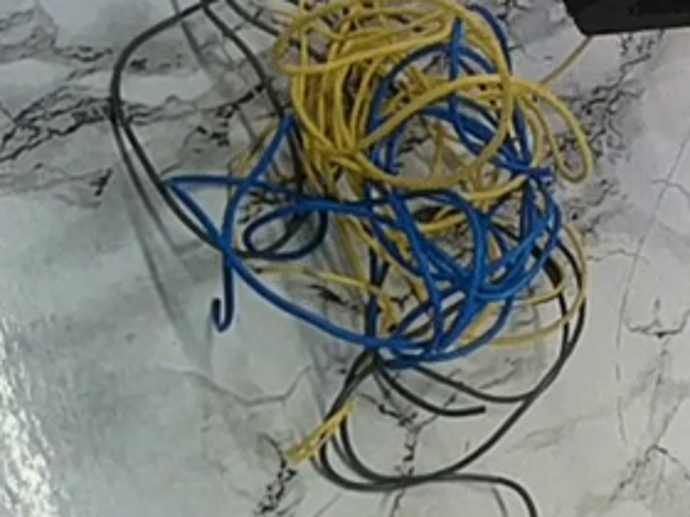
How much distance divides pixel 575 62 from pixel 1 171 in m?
0.202

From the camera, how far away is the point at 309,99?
0.661 feet

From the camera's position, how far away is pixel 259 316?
0.204 meters

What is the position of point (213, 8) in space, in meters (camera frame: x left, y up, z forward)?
(0.037, 0.071, 0.227)

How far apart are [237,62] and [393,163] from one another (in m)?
0.053

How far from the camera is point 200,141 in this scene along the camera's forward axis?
21.2cm

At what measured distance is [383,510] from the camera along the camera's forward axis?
201mm

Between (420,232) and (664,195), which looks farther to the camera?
(664,195)

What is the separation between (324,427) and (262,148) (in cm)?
7.4

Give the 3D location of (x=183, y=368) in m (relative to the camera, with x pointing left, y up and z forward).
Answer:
(0.037, -0.026, 0.191)

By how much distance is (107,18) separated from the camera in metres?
0.211

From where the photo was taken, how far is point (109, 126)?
202 mm

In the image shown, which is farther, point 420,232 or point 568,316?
point 568,316

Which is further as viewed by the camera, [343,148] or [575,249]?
[575,249]

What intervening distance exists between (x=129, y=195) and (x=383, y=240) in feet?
0.206

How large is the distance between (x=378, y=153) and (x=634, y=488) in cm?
12.9

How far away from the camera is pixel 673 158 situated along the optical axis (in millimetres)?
298

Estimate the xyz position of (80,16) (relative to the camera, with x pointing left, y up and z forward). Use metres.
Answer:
(0.070, 0.065, 0.208)

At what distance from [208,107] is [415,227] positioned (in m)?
0.065

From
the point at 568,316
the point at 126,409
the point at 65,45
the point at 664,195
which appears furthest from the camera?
the point at 664,195

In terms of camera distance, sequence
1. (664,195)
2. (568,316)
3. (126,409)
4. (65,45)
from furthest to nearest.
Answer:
(664,195)
(568,316)
(65,45)
(126,409)

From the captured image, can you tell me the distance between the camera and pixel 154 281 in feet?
0.638

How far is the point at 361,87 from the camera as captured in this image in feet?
0.676
